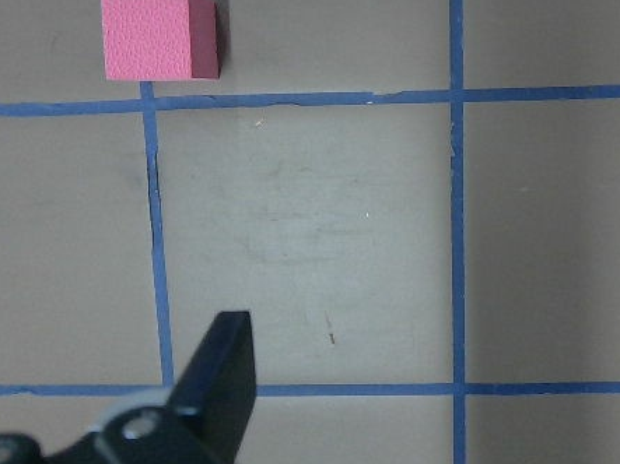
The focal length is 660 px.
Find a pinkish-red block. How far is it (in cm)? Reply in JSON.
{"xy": [160, 35], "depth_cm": 44.2}
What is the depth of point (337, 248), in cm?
52.0
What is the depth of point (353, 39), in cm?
49.6
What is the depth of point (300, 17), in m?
0.495
